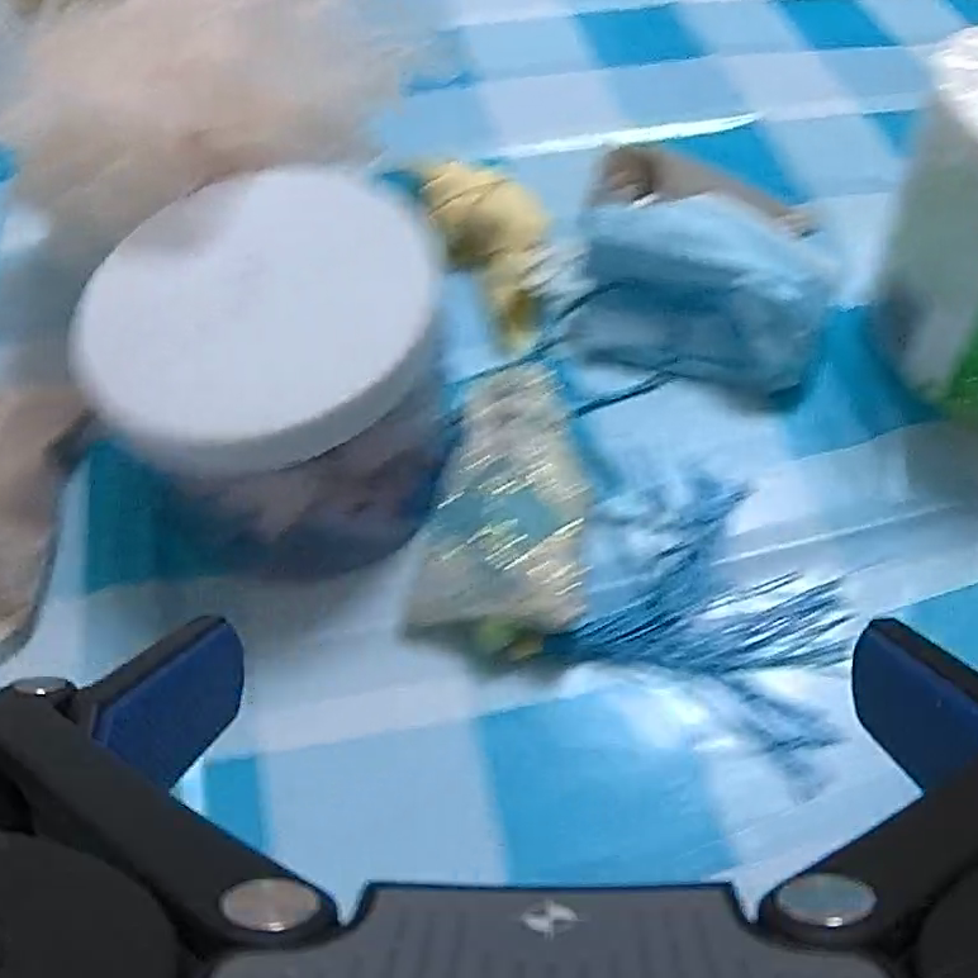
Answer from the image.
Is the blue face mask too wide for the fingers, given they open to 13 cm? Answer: No.
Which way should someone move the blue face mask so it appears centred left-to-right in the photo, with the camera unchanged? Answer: Left.
